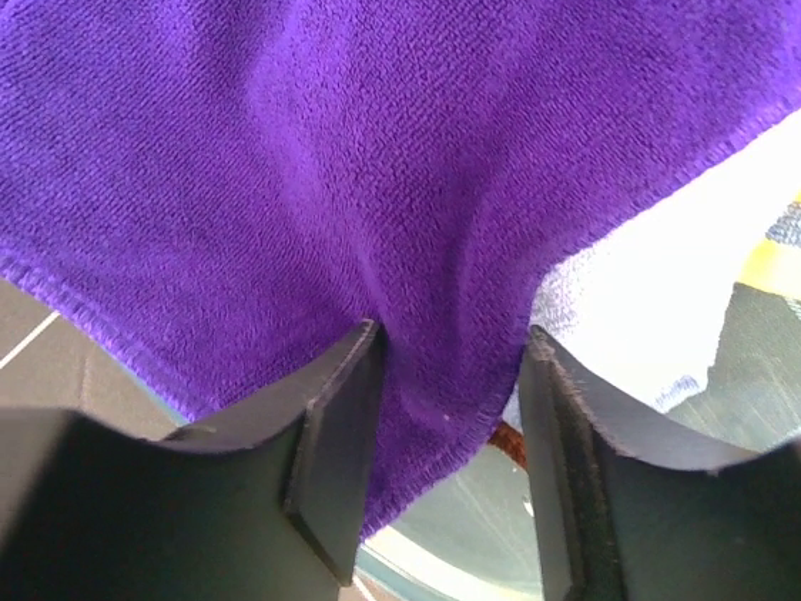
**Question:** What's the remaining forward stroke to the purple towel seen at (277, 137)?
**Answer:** 29 mm

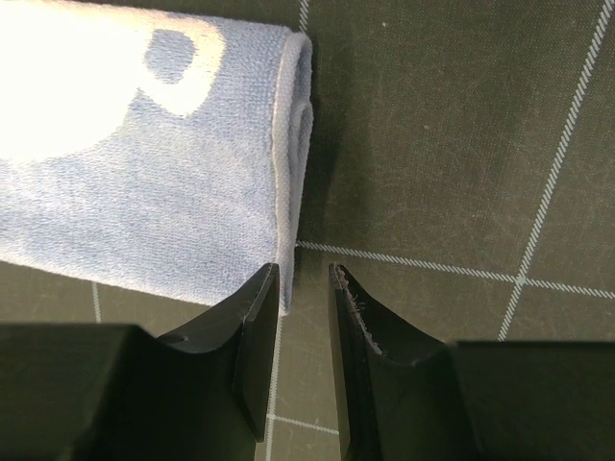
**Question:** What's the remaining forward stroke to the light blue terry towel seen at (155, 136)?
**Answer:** 43 mm

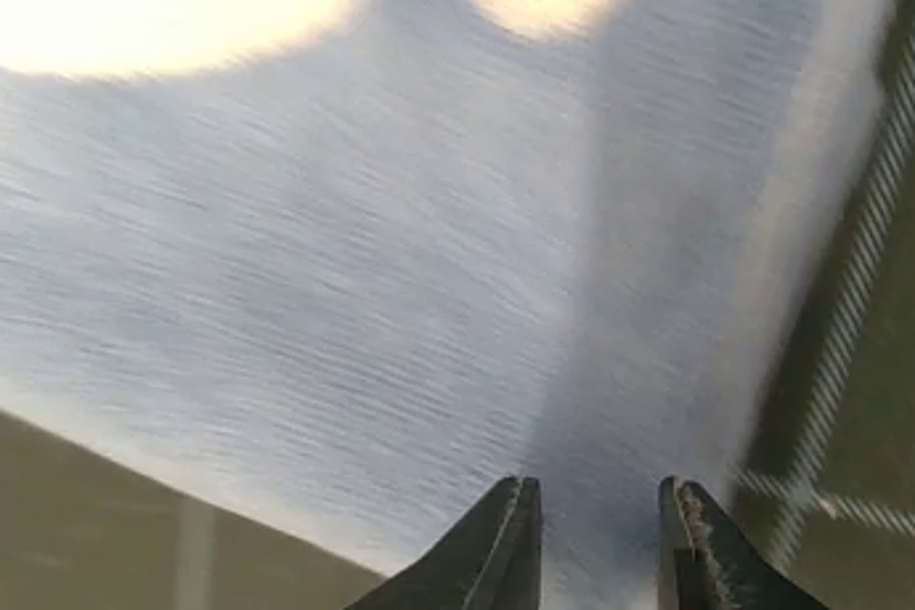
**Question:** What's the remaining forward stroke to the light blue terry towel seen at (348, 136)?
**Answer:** 58 mm

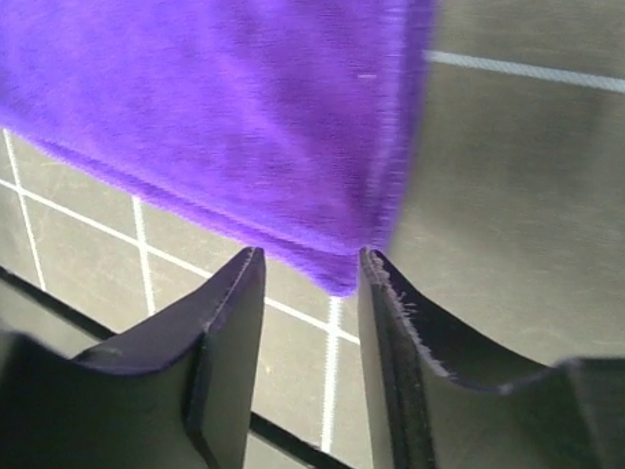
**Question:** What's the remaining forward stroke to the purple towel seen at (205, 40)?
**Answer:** 71 mm

